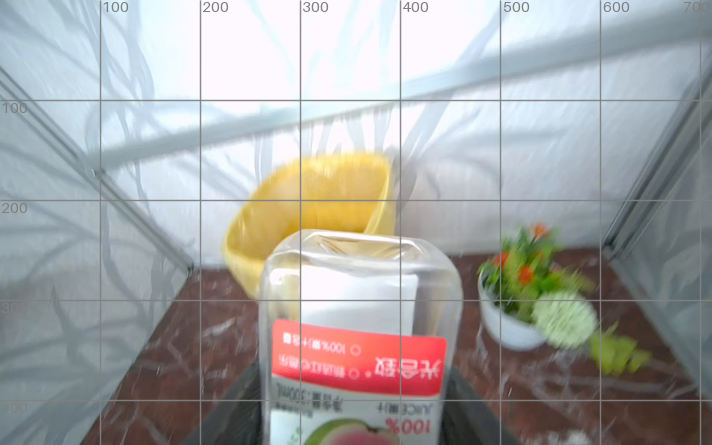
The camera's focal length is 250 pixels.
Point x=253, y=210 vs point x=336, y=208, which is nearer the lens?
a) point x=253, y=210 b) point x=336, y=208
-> a
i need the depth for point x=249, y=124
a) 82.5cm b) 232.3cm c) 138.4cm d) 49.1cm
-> d
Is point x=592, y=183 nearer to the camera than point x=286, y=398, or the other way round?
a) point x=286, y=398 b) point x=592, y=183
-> a
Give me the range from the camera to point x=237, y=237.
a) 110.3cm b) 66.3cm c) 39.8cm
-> c
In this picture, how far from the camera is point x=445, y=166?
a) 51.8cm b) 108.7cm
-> a
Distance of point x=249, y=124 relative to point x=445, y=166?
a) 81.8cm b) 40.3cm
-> b
